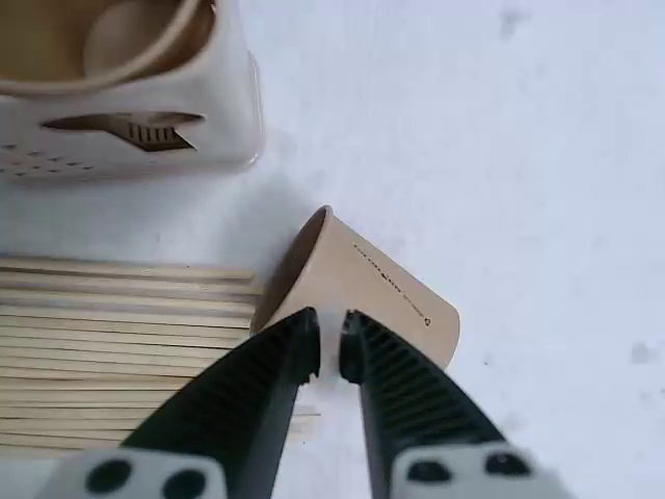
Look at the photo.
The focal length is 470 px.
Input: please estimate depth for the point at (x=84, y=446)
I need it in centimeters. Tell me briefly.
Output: The distance from the camera to the point at (x=84, y=446) is 26.4 centimeters.
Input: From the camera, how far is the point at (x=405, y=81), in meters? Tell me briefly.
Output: In this image, the depth of the point at (x=405, y=81) is roughly 0.277 meters.
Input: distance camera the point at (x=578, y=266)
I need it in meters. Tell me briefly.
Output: From the viewpoint of this photo, the point at (x=578, y=266) is 0.287 meters away.
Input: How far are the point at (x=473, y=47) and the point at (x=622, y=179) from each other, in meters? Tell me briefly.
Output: Straight-line distance, the point at (x=473, y=47) to the point at (x=622, y=179): 0.121 meters.
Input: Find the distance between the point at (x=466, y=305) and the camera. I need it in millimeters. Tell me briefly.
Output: Seen from the camera, the point at (x=466, y=305) lies at a depth of 282 millimeters.
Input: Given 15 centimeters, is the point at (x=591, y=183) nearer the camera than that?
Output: Nope
